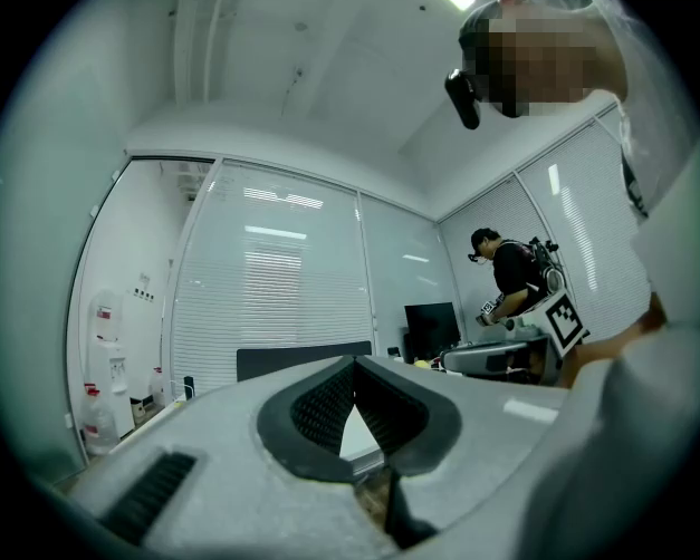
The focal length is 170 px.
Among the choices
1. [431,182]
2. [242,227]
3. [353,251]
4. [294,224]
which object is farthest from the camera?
[431,182]

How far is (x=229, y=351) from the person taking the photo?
755 millimetres

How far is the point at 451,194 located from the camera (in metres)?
1.928

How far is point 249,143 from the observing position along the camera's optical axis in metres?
1.125

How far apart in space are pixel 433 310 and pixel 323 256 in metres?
1.000

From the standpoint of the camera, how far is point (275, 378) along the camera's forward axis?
0.070 metres

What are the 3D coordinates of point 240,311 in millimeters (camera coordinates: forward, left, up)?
(845, 613, -181)

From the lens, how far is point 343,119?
187.7 cm

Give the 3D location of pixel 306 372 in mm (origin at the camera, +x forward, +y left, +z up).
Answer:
(83, 24, -50)

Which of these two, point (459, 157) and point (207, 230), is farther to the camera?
point (459, 157)

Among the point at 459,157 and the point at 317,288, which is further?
the point at 459,157

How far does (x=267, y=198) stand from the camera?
1123 mm

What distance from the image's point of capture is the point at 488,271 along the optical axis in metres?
1.541

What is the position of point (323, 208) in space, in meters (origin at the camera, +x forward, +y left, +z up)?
(1.335, 0.226, 0.605)

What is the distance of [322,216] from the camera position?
1.301 meters

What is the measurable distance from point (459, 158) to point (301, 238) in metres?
2.381

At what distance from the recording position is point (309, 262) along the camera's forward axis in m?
1.132

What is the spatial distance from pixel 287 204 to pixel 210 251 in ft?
2.121

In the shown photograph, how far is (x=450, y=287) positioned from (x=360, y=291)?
4.196 ft

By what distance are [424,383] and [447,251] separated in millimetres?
2360

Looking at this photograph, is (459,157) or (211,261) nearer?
(211,261)

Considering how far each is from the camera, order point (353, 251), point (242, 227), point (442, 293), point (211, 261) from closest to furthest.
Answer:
point (211, 261)
point (242, 227)
point (353, 251)
point (442, 293)

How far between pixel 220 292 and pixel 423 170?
3069mm
